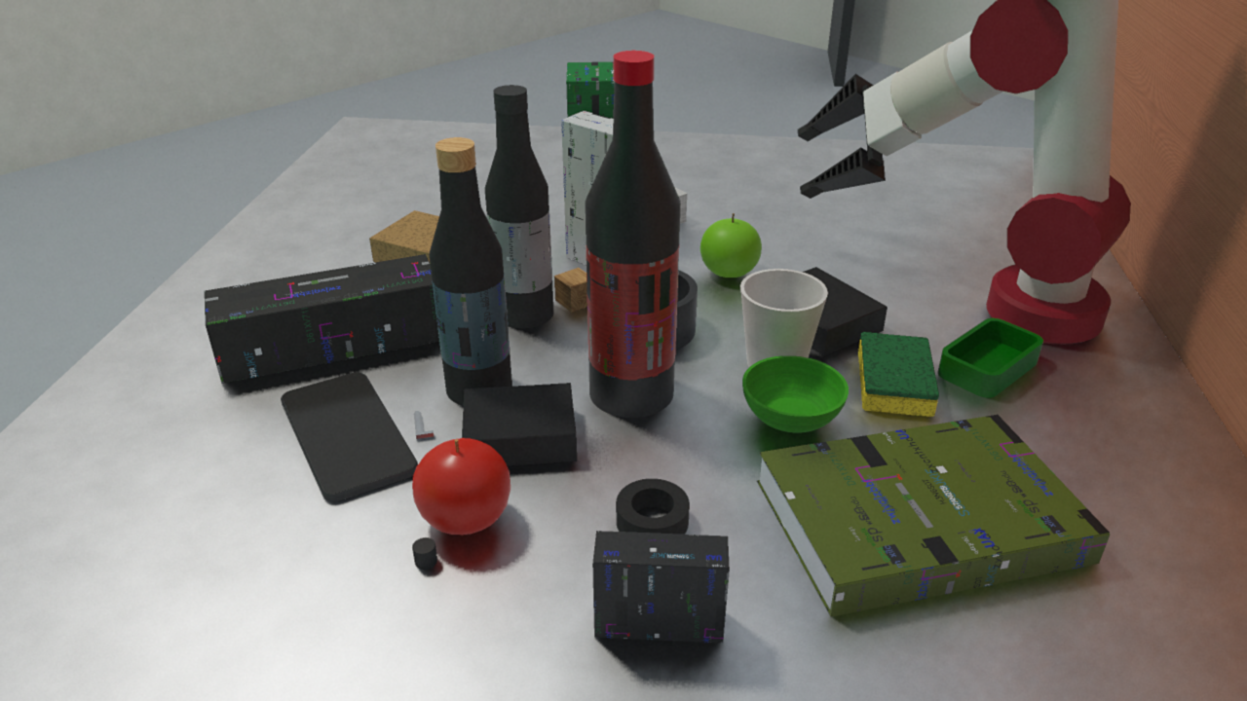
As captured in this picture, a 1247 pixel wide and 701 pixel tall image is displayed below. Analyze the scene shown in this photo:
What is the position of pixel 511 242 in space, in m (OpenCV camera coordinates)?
(-0.105, -0.101, 0.899)

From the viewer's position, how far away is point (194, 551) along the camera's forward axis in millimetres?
693

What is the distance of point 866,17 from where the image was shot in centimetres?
407.7

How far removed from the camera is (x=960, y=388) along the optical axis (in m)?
0.864

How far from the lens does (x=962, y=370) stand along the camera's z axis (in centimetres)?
85.8

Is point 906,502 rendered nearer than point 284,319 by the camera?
Yes

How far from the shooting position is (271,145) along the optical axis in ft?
10.827

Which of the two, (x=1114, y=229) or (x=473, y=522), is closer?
(x=473, y=522)

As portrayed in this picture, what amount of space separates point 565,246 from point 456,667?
589 millimetres

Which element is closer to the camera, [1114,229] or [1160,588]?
[1160,588]

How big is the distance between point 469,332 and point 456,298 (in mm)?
33

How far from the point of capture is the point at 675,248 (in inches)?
30.00

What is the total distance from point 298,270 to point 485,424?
401mm

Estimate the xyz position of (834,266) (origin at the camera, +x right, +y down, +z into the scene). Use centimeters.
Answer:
(23.4, -9.4, 106.0)

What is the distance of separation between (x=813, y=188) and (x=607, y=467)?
17.41 inches

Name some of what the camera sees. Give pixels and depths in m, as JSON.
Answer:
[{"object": "box", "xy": [523, 422], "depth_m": 0.775}, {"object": "bottle", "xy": [520, 212], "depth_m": 0.882}]

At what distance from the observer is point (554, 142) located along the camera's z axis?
4.511ft

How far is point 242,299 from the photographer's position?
0.872 m
